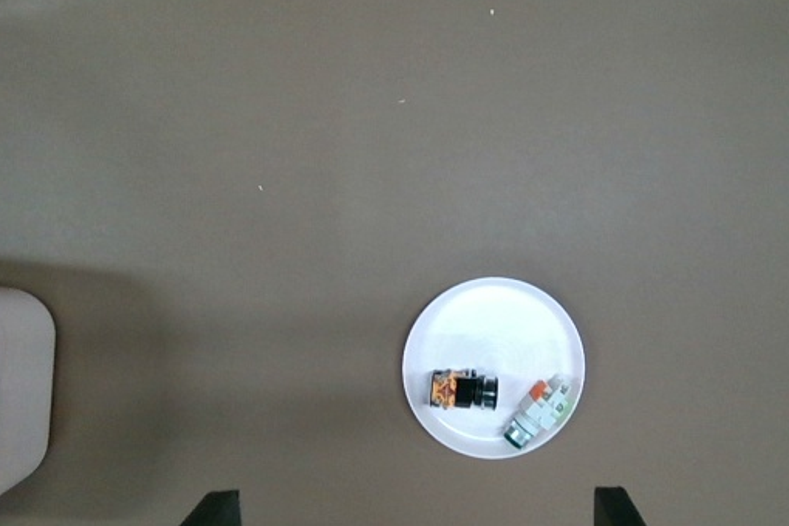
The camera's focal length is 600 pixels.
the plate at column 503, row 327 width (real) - 0.185 meters
